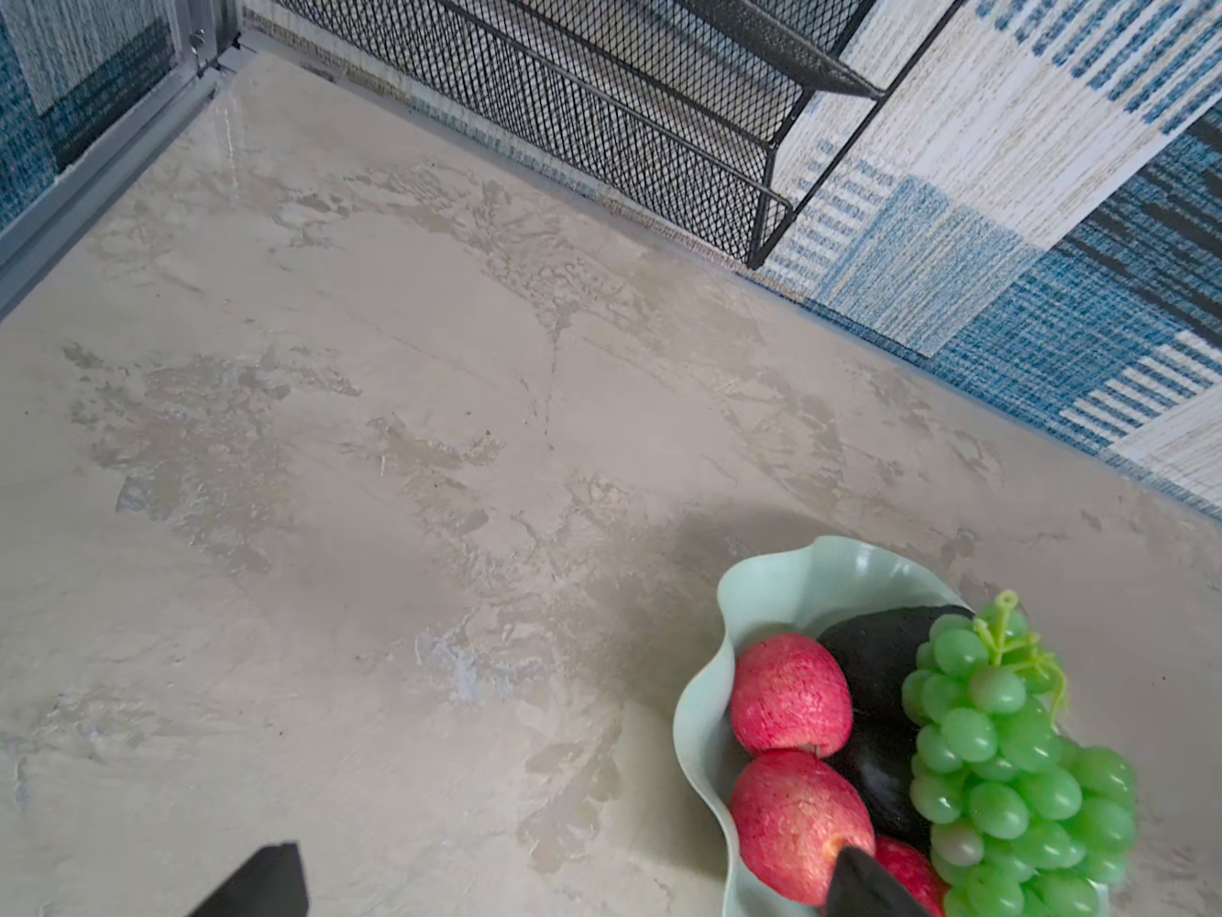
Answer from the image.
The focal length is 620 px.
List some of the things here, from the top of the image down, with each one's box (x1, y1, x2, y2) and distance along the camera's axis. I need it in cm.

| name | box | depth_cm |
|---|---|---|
| red apple | [730, 634, 853, 757] | 28.8 |
| red apple | [731, 750, 875, 906] | 26.9 |

